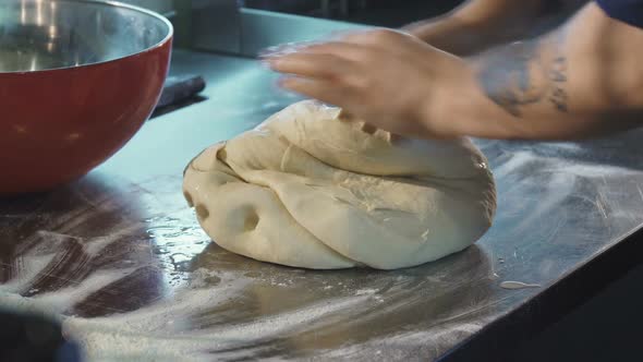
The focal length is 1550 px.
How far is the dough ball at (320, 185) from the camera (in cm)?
141.5
